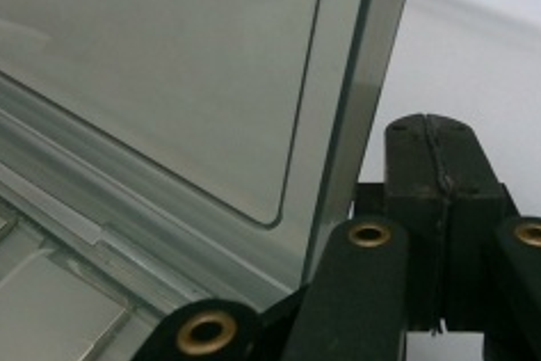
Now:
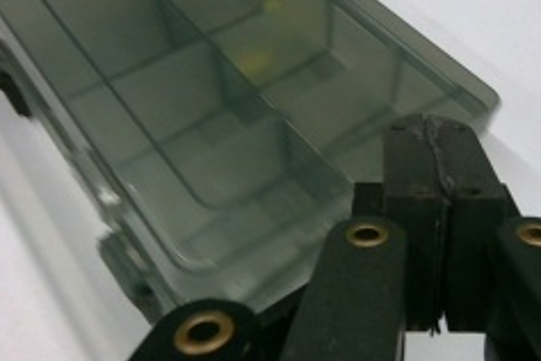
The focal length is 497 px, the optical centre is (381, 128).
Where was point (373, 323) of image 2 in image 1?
on the gripper
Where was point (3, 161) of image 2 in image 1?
out of view
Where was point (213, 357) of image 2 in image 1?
on the gripper
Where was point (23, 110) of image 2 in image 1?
out of view
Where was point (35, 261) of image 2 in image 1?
out of view
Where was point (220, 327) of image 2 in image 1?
on the gripper
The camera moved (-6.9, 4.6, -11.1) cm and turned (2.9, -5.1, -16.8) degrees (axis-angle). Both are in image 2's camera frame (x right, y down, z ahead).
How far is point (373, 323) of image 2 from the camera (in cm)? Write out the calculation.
Match in image 1: it moves with the camera, so can't triangulate
Depth ≈ 5.7 cm
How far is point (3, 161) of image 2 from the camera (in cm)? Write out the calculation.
Match in image 1: out of view, so can't triangulate
Depth ≈ 20.7 cm
